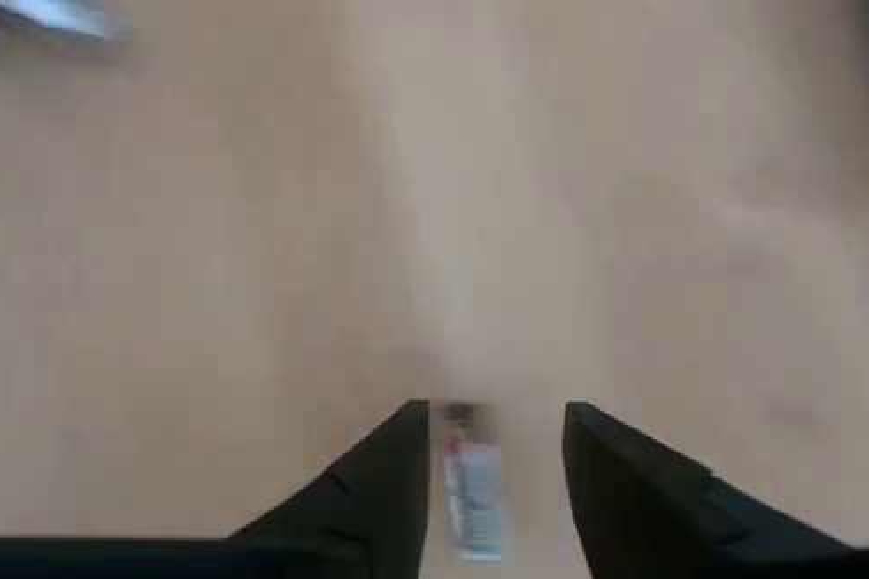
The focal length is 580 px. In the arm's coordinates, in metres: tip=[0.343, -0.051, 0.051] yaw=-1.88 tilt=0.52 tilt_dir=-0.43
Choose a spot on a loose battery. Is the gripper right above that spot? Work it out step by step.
Loose battery: pixel (473, 501)
Going straight down, the gripper lands at: (471, 417)
Gap right in the image ~ 0.001 m
Gap up in the image ~ -0.024 m
Image right, in the arm's axes = (cos(yaw), sin(yaw)) = (cos(-1.88), sin(-1.88)) = (-0.304, -0.953)
Image up, in the arm's axes = (-sin(yaw), cos(yaw)) = (0.953, -0.304)
Move = gap right * image right + gap up * image up = 0.001 * (-0.304, -0.953) + (-0.024) * (0.953, -0.304) = (-0.023, 0.006) m
New position = tip + move = (0.343, -0.051) + (-0.023, 0.006) = (0.320, -0.045) m
Distance to move = sqrt((-0.023)**2 + 0.006**2) = 0.024 m
Lined up (within 0.02 m)? 0.024 >= 0.02, so no
